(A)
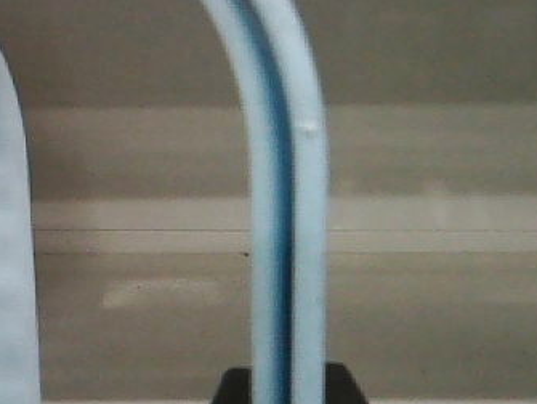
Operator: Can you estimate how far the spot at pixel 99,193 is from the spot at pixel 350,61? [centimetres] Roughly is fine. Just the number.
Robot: 25
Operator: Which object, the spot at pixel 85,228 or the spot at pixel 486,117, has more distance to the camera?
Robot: spot at pixel 85,228
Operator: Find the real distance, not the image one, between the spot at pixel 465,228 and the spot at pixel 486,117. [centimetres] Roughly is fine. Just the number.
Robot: 11
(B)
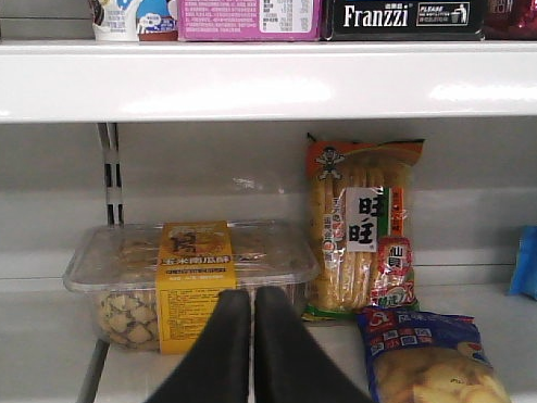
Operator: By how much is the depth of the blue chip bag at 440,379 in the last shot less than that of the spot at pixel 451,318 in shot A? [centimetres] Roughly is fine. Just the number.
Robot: 13
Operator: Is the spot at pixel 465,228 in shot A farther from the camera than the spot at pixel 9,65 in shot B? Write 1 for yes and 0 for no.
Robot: 1
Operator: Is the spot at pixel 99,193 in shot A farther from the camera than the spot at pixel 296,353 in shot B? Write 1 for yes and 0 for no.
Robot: 1
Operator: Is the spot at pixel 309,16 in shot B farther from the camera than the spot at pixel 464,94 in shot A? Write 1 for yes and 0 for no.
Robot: 0
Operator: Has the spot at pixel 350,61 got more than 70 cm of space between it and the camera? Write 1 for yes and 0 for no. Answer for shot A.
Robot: 0
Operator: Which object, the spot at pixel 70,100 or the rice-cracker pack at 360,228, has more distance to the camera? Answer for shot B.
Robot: rice-cracker pack at 360,228
